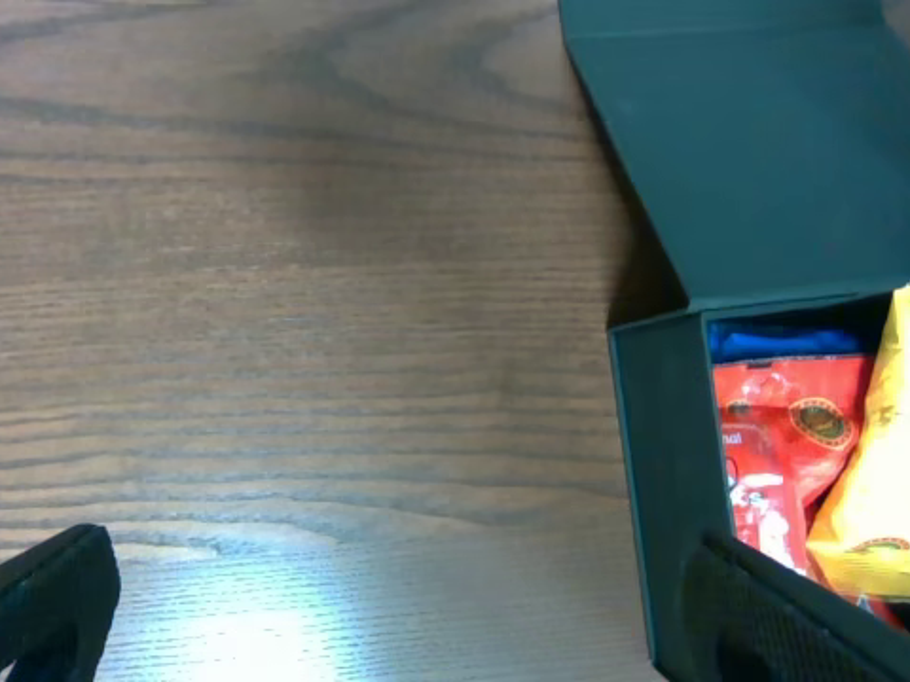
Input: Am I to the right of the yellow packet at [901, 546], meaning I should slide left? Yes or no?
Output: No
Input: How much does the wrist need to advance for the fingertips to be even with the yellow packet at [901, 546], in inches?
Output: Roughly 5.7 inches.
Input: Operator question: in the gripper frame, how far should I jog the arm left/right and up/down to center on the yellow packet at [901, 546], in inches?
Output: Right 9.4 inches, down 5.5 inches.
